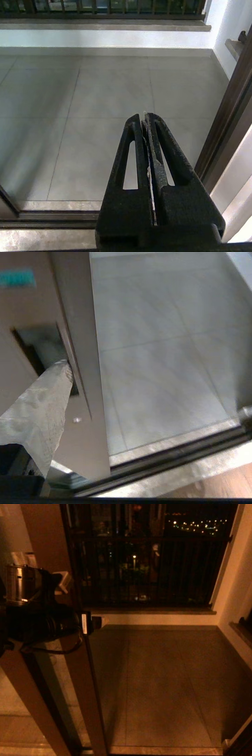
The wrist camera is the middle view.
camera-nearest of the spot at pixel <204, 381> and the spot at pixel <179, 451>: spot at pixel <179, 451>
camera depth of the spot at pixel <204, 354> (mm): 1382
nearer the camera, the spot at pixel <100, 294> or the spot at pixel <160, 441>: spot at pixel <160, 441>
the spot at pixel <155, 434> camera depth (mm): 1167
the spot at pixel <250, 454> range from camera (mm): 1114
